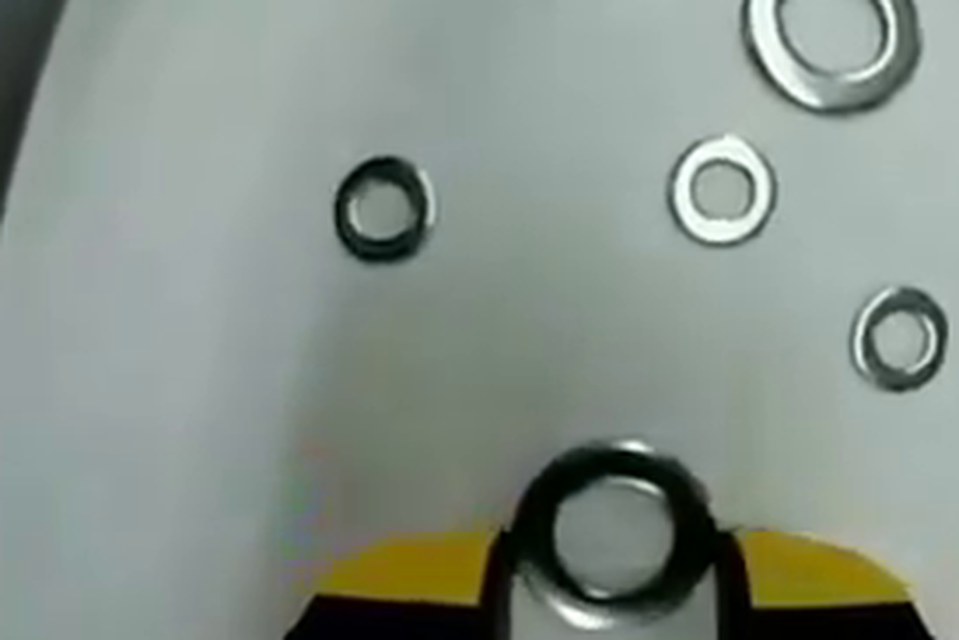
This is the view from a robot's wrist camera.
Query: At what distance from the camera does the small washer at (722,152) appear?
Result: It's 130 millimeters away.
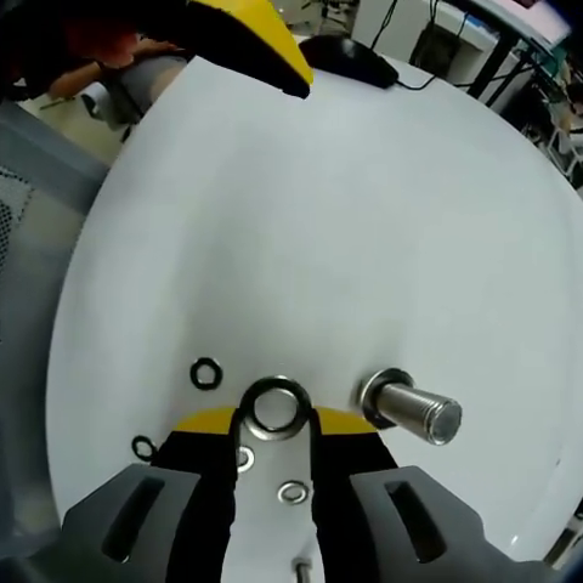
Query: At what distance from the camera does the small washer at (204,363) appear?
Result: It's 138 millimeters away.
